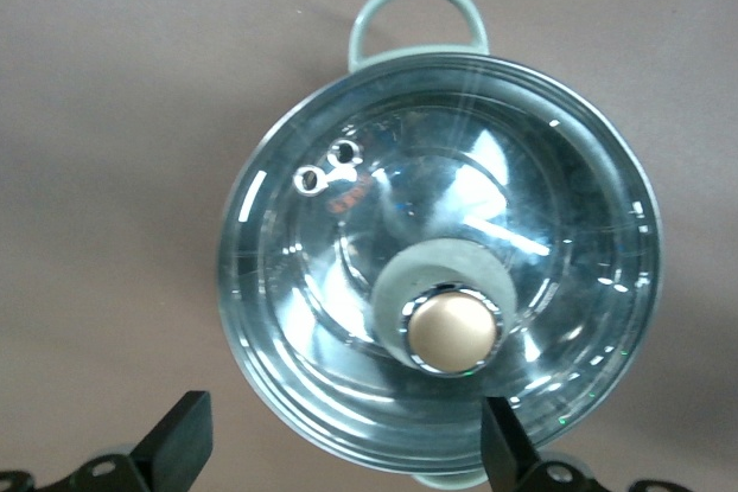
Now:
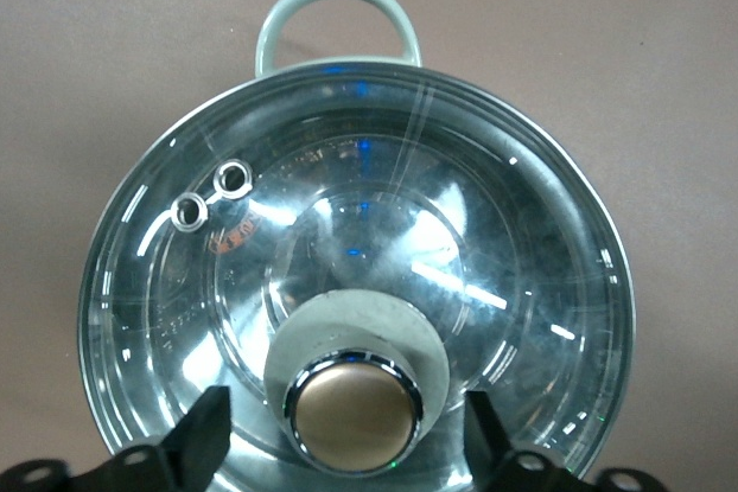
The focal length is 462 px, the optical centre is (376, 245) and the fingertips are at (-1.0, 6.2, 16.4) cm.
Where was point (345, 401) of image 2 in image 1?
[446, 320]
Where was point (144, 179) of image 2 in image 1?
[268, 154]
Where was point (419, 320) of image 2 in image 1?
[493, 261]
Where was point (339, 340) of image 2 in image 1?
[436, 277]
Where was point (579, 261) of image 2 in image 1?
[617, 213]
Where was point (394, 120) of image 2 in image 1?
[454, 94]
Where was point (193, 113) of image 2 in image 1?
[309, 99]
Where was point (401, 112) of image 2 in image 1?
[467, 91]
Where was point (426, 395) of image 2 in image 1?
[501, 318]
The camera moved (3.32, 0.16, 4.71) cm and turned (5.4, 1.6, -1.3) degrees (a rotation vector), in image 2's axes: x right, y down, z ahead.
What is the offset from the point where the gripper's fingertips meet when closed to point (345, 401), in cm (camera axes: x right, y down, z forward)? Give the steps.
Match in image 1: (446, 320)
Lens distortion: small
With the camera's turn undone = (446, 320) rotated by (-5.4, -1.6, 1.3) degrees = (432, 367)
Shift in x = 432 - 345 = 87 px
Pixels from centre = 432 - 376 = 56 px
Depth = (focal length * move right - pixels from centre * move ahead) / shift = (462 * 3.32 - 56 * 4.71) / 87 = (1533.84 - 263.76) / 87 = 1270.08 / 87 = 14.6 cm
Right of the camera = (x - centre x) * depth / focal length = (345 - 376) * 14.6 / 462 = -1.0 cm
Down from the camera = (y - centre y) * depth / focal length = (401 - 245) * 14.6 / 462 = 4.9 cm
From the fingertips = (right, down, depth) - fingertips = (-1.0, 4.9, 14.6) - (-1.0, 6.2, 16.4) = (0.0, -1.3, -1.8) cm
If I closed now, would that point be between the fingertips? maybe
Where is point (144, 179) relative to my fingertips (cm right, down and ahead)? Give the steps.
Match in image 1: (268, 154)
Lens distortion: small
With the camera's turn undone = (268, 154) rotated by (-5.4, -1.6, 1.3) degrees = (258, 196)
Shift in x = 258 - 144 = 114 px
Pixels from centre = 258 - 376 = -118 px
Depth = (focal length * move right - pixels from centre * move ahead) / shift = (462 * 3.32 - (-118) * 4.71) / 114 = (1533.84 - (-555.78)) / 114 = 2089.62 / 114 = 18.3 cm
Right of the camera = (x - centre x) * depth / focal length = (144 - 376) * 18.3 / 462 = -9.2 cm
Down from the camera = (y - centre y) * depth / focal length = (179 - 245) * 18.3 / 462 = -2.6 cm
From the fingertips = (right, down, depth) - fingertips = (-9.2, -2.6, 18.3) - (-1.0, 6.2, 16.4) = (-8.2, -8.8, 1.9) cm
If I closed now, would that point be between the fingertips? no
